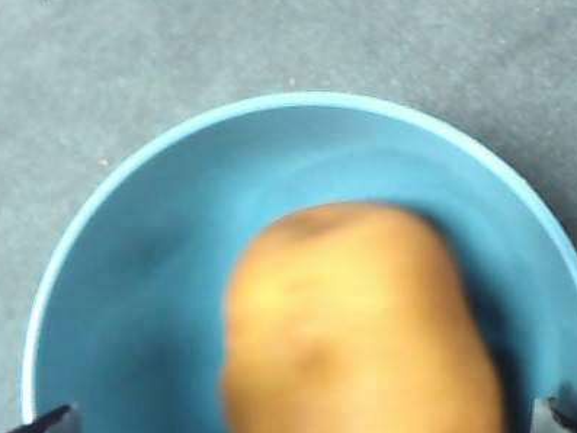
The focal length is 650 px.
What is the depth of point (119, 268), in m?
0.157
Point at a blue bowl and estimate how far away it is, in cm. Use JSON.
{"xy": [124, 340], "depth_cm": 16.7}
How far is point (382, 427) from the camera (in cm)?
13.0
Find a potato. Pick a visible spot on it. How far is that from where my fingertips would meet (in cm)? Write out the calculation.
Where the fingertips would meet: pixel (317, 420), depth ≈ 13.4 cm
Potato: pixel (362, 397), depth ≈ 13.2 cm
Ahead = object depth − fingertip depth = 13.2 − 13.4 = -0.2 cm
Right of the fingertips ≈ 0.9 cm
Down from the fingertips ≈ -0.5 cm
Distance = √(ahead² + right² + down²) = √((-0.2)² + 0.9² + (-0.5)²) = 1.0 cm
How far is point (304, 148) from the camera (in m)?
0.152
